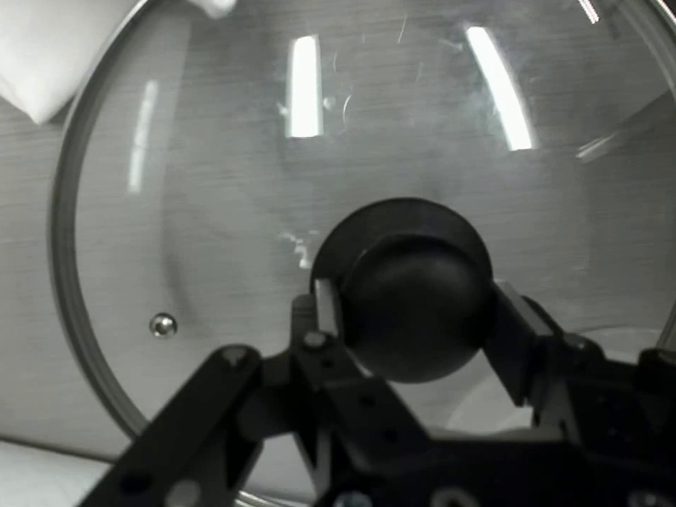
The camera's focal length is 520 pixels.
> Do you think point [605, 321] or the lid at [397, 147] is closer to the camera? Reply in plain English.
Looks like the lid at [397, 147].
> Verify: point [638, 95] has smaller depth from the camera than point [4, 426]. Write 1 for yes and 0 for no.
1
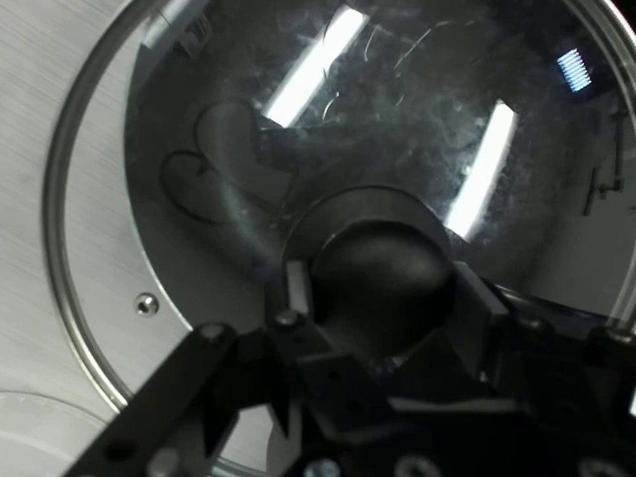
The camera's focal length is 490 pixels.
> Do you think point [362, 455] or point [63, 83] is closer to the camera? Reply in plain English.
Looks like point [362, 455].
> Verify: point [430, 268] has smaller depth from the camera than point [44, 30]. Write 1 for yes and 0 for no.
1
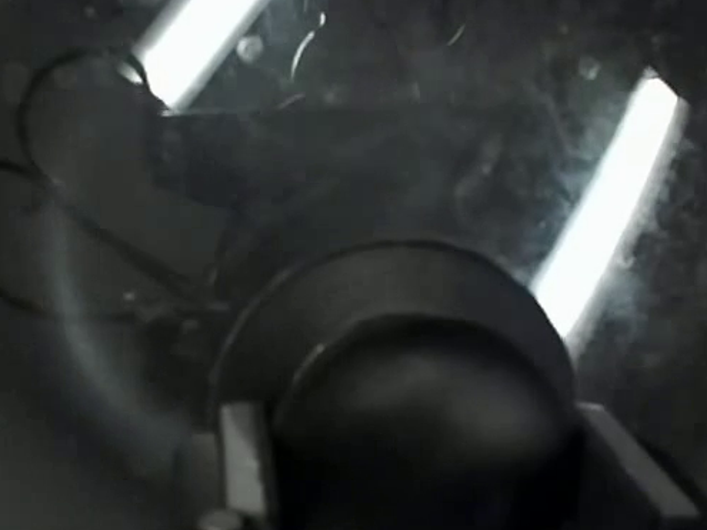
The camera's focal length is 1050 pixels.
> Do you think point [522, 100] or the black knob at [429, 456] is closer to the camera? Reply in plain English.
Looks like the black knob at [429, 456].
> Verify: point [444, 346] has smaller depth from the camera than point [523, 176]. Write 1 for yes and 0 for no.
1
